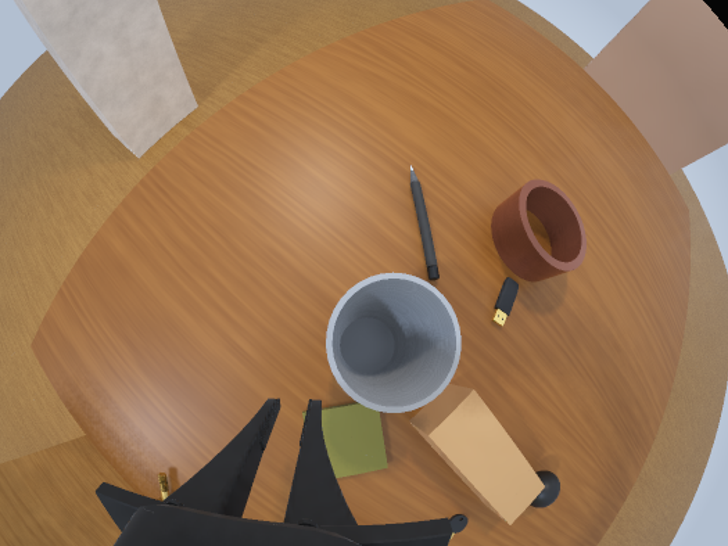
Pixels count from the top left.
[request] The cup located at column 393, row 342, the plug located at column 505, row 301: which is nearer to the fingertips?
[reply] The cup.
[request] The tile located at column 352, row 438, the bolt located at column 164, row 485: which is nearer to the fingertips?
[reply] The tile.
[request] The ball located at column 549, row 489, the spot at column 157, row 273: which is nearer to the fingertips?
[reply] The spot at column 157, row 273.
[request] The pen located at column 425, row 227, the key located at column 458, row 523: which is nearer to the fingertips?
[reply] The pen.
